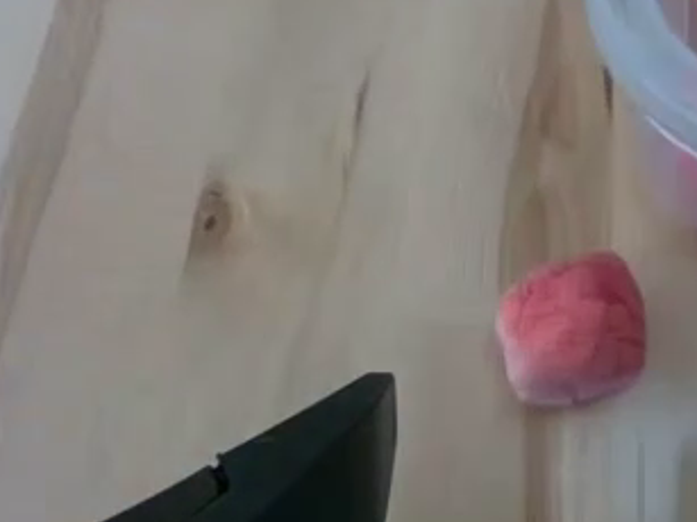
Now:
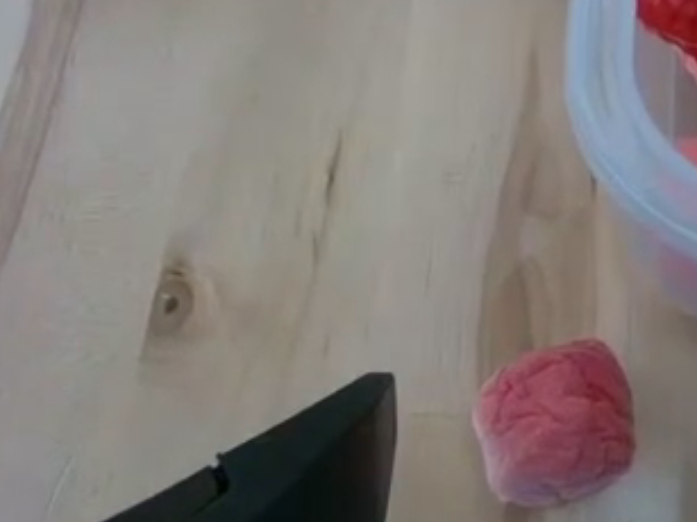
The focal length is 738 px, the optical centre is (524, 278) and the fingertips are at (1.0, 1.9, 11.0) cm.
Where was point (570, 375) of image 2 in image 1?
[586, 280]
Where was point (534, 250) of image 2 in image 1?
[553, 175]
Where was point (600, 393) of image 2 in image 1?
[614, 297]
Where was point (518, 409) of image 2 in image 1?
[538, 311]
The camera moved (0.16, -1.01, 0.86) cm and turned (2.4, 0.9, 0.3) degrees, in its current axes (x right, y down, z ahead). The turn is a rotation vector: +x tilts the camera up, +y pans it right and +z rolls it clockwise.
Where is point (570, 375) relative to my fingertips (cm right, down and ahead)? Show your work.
Same point in image 1: (586, 280)
Lens distortion: small
Corrected for the turn = (586, 280) rotated by (-2.4, -0.9, -0.3) degrees = (574, 311)
Shift in y = 311 − 375 = -64 px
Pixels from centre = 311 − 278 = 33 px
Depth = (focal length × move down − pixels from centre × move ahead) ÷ shift = (738 × (-1.01) − 33 × 0.86) ÷ (-64) = (-745.38 − 28.38) ÷ (-64) = -773.76 ÷ (-64) = 12.1 cm
Right of the camera = (x − centre x) × depth ÷ focal length = (570 − 524) × 12.1 ÷ 738 = 0.8 cm
Down from the camera = (y − centre y) × depth ÷ focal length = (375 − 278) × 12.1 ÷ 738 = 1.6 cm
Offset = (right, down, depth) − fingertips = (0.8, 1.6, 12.1) − (1.0, 1.9, 11.0) = (-0.2, -0.3, 1.1) cm
Between the fingers? maybe
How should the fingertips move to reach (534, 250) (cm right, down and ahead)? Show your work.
Same point in image 1: (553, 175)
Lens distortion: small
Corrected for the turn = (553, 175) rotated by (-2.4, -0.9, -0.3) degrees = (541, 206)
Shift in y = 206 − 250 = -44 px
Pixels from centre = 206 − 278 = -72 px
Depth = (focal length × move down − pixels from centre × move ahead) ÷ shift = (738 × (-1.01) − (-72) × 0.86) ÷ (-44) = (-745.38 − (-61.92)) ÷ (-44) = -683.46 ÷ (-44) = 15.5 cm
Right of the camera = (x − centre x) × depth ÷ focal length = (534 − 524) × 15.5 ÷ 738 = 0.2 cm
Down from the camera = (y − centre y) × depth ÷ focal length = (250 − 278) × 15.5 ÷ 738 = -0.6 cm
Offset = (right, down, depth) − fingertips = (0.2, -0.6, 15.5) − (1.0, 1.9, 11.0) = (-0.8, -2.5, 4.5) cm
Between the fingers? no
